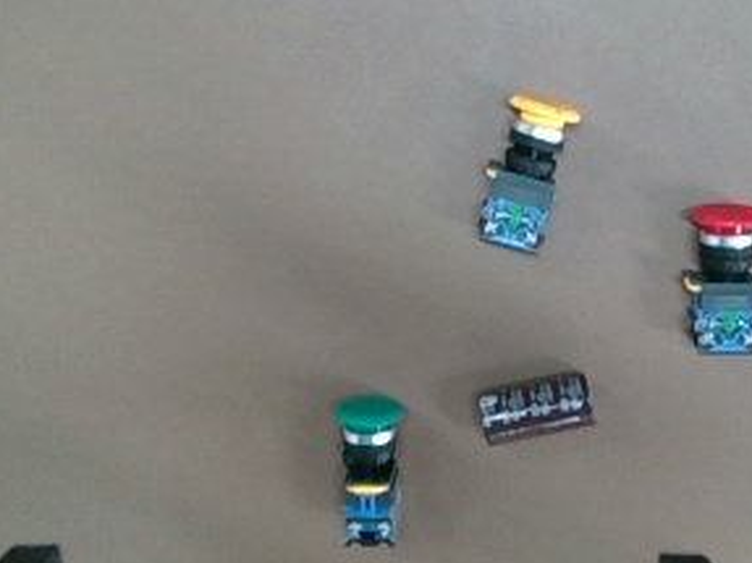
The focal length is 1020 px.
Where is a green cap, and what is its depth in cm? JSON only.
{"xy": [368, 415], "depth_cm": 56.2}
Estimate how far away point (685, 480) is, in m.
0.583
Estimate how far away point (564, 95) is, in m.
0.557
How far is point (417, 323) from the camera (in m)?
0.579
